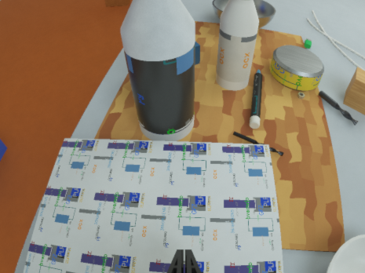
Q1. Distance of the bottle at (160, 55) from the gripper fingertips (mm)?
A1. 161 mm

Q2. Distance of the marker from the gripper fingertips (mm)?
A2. 227 mm

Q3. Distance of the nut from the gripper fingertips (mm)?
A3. 293 mm

